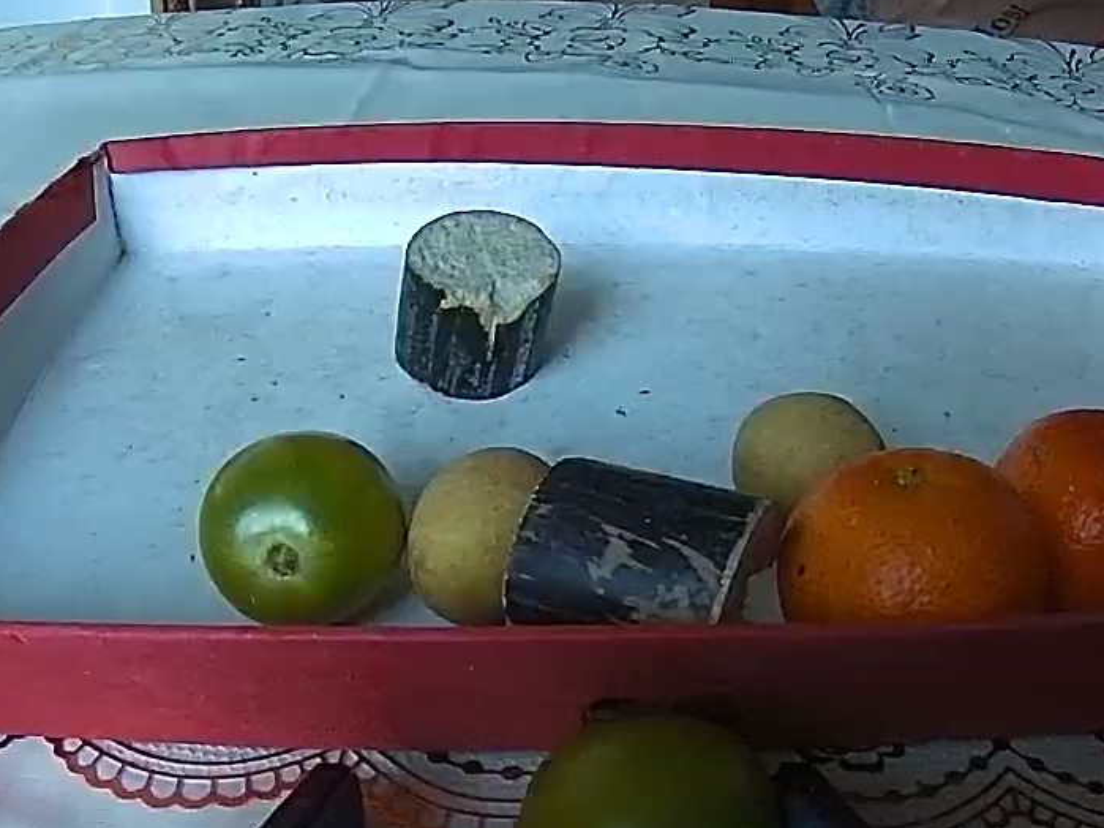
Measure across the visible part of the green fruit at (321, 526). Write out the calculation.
Real size: about 3.4 cm
Edge pixels: (198, 530), (404, 524)
Size in the image = sqrt((404 - 198)^2 + (530 - 524)^2) = 206 px
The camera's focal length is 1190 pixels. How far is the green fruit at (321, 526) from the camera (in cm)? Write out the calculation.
Depth = focal length * real size / size in the image = 1190 * 3.4 / 206 = 19.6 cm
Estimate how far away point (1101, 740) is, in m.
0.181
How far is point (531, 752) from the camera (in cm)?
18.0
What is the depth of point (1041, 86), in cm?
51.7
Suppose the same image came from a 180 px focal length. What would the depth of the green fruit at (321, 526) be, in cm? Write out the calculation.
Depth = focal length * real size / size in the image = 180 * 3.4 / 206 = 3.0 cm
